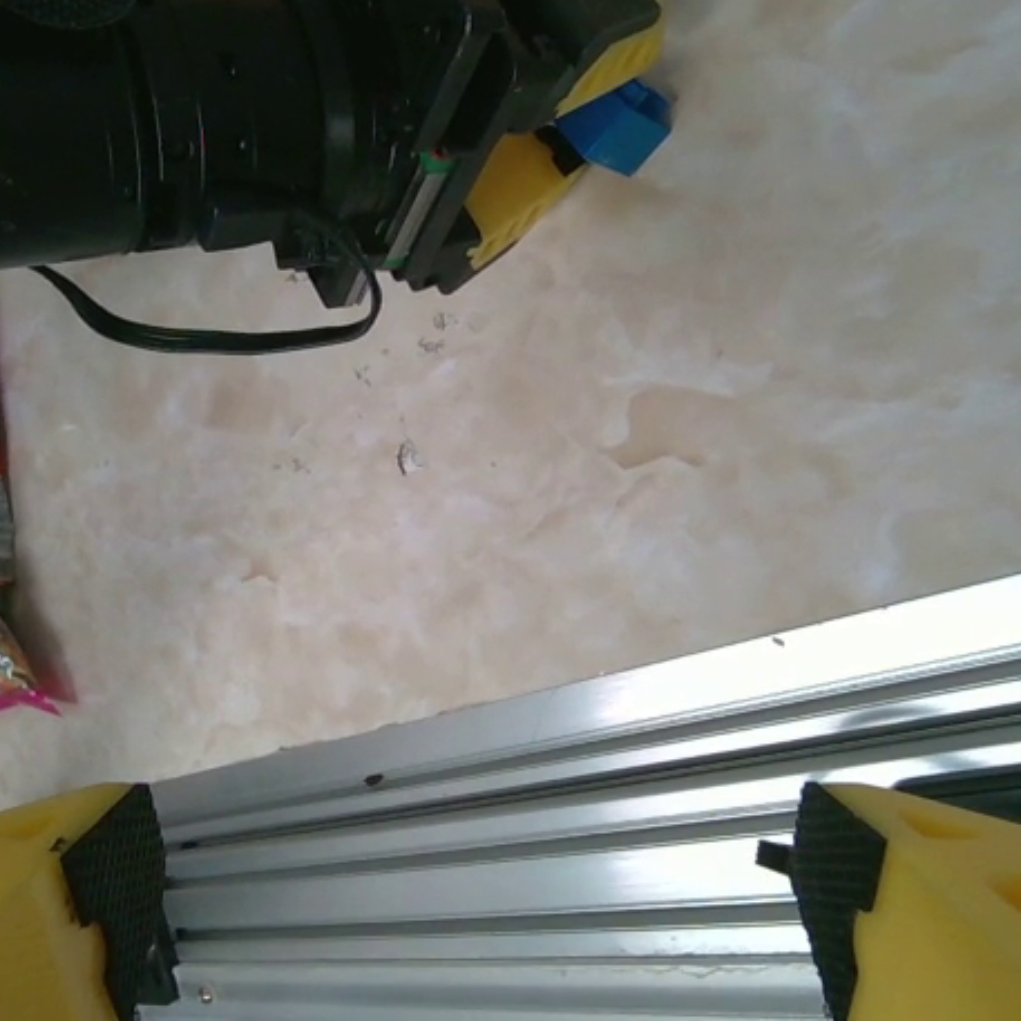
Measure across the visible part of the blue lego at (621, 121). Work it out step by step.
Actual size ≈ 3.0 cm
Opposite edges: (585, 158), (653, 90)
Size in pixels = √((653 - 585)² + (158 - 90)²) = 96 px
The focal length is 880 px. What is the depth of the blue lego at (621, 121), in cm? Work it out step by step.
Distance from the camera = focal length · actual size / size in pixels = 880 · 3.0 / 96 = 27.5 cm
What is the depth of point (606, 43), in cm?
19.8
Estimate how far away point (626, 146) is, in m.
0.265
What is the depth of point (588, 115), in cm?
25.7
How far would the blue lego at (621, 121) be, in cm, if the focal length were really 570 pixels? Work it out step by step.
Distance from the camera = focal length · actual size / size in pixels = 570 · 3.0 / 96 = 17.8 cm
